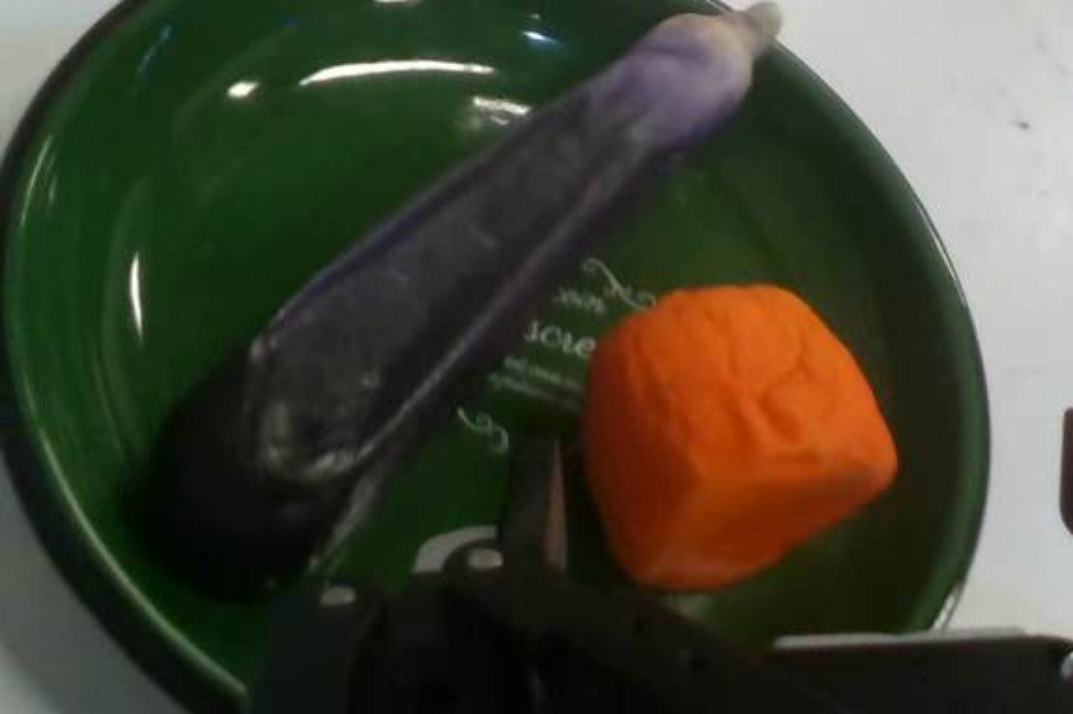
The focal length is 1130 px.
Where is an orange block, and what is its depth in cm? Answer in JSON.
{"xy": [735, 434], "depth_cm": 22.0}
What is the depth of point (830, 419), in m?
0.23
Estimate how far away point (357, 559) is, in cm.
23.3
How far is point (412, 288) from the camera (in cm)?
23.4
